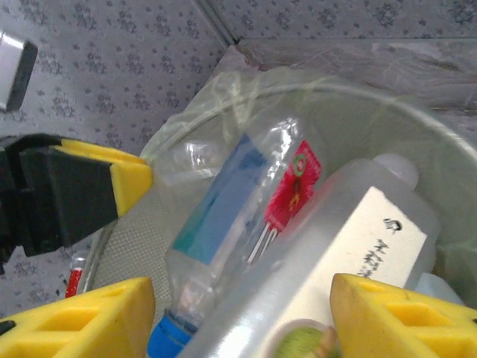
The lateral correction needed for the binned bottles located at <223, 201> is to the left.
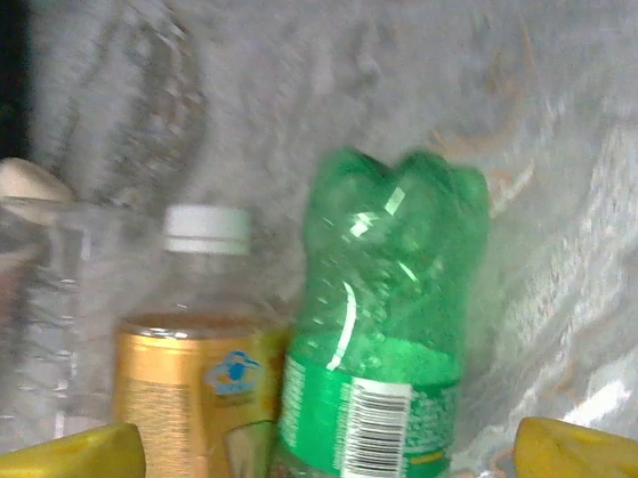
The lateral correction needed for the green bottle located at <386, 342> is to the right.
